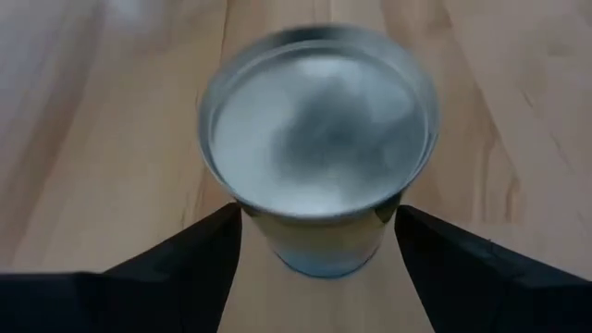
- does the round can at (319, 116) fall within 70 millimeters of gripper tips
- Yep.
